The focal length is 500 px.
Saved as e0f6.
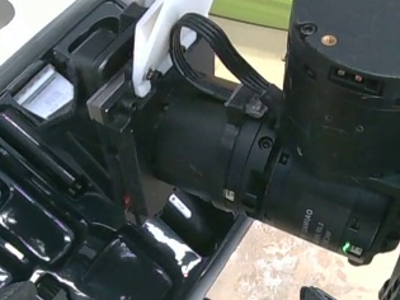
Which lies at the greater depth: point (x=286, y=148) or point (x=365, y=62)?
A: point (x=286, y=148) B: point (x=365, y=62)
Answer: A
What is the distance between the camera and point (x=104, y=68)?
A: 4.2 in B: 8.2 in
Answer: B
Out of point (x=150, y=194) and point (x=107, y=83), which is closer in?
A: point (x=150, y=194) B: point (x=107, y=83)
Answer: B
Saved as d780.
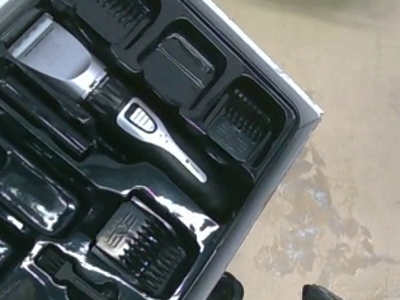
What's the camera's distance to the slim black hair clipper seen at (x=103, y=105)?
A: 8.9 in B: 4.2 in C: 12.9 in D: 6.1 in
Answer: C
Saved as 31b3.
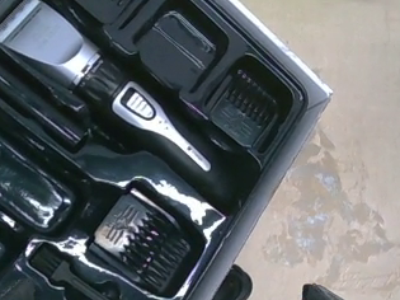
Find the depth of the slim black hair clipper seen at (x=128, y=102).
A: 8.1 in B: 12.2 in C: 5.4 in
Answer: B
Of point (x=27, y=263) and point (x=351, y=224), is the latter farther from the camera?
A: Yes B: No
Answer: A
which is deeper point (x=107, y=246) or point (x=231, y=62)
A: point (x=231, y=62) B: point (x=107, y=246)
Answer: A
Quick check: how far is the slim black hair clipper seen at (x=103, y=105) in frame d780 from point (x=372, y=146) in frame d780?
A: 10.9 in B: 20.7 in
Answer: A
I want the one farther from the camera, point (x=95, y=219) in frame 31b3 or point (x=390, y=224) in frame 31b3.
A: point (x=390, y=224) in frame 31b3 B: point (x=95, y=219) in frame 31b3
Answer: A
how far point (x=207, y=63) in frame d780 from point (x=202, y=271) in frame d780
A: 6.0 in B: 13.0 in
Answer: A
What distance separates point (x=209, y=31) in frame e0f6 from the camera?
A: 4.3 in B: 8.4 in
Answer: B
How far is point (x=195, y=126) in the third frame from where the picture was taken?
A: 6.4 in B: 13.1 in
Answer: B
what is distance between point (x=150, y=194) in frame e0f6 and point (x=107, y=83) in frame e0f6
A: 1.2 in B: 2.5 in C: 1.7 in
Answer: B
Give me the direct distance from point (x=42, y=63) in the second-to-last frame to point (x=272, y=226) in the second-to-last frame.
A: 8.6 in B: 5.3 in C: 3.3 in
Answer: A
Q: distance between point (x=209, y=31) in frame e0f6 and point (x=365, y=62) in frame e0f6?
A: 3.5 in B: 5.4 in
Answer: A
